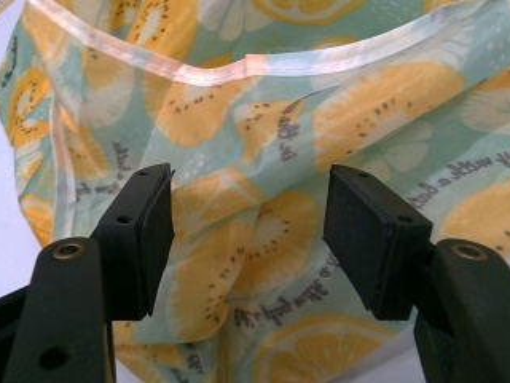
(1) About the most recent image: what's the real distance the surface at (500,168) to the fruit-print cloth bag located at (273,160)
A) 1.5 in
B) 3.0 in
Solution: B
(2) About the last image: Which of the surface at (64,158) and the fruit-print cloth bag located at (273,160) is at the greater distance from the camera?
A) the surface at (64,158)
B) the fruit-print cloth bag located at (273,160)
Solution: A
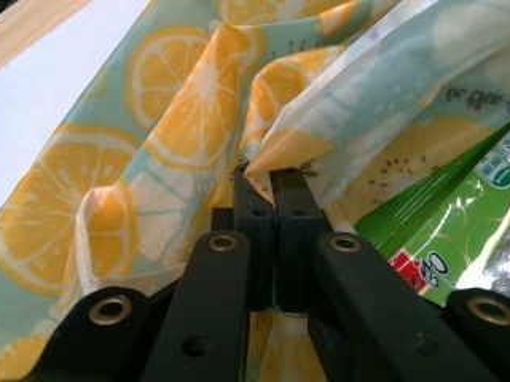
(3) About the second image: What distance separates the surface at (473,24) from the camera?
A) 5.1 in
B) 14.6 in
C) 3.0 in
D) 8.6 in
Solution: C
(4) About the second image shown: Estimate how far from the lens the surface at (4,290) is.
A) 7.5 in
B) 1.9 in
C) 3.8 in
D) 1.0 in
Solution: C
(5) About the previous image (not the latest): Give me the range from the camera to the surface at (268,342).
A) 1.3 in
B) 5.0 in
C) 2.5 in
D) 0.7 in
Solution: B
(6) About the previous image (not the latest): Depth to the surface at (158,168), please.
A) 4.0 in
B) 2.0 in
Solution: A
